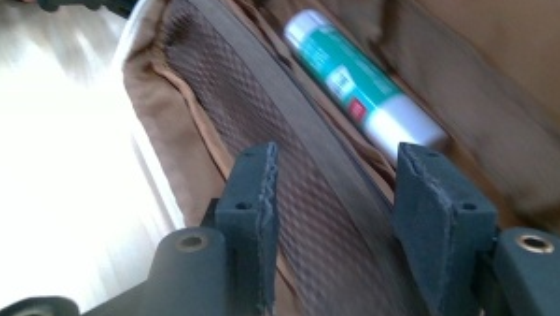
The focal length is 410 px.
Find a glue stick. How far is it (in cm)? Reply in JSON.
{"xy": [385, 114], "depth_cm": 17.2}
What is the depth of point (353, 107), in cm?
18.1
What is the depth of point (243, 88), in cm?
17.8
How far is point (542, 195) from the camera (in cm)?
13.0
